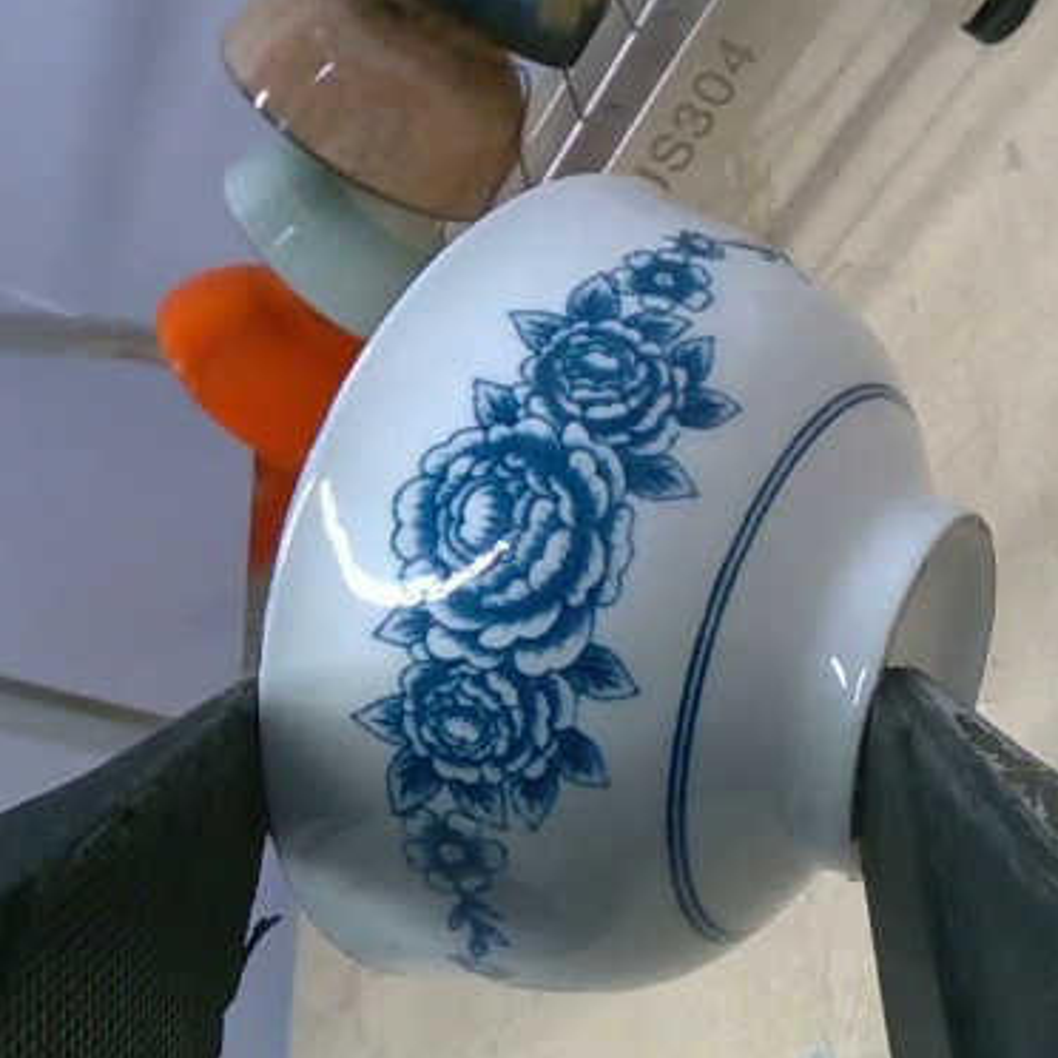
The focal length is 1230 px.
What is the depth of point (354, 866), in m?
0.14
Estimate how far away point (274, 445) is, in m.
0.56
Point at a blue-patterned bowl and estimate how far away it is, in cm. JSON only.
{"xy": [621, 556], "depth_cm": 12.7}
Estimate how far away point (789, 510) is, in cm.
13.4
